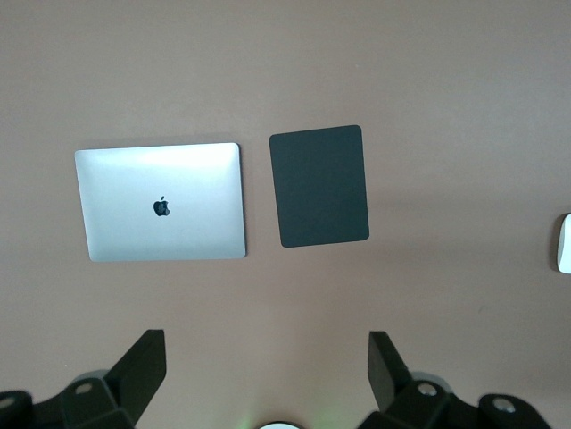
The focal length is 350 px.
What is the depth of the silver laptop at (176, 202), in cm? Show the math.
Physical span: about 30.7 cm
Opposite edges: (82, 208), (242, 199)
Span in pixels = sqrt((242 - 82)^2 + (208 - 199)^2) = 160 px
Depth = focal length * physical span / span in pixels = 350 * 30.7 / 160 = 67.2 cm
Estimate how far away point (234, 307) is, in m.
0.678
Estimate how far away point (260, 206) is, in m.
0.641
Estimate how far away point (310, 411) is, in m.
0.713
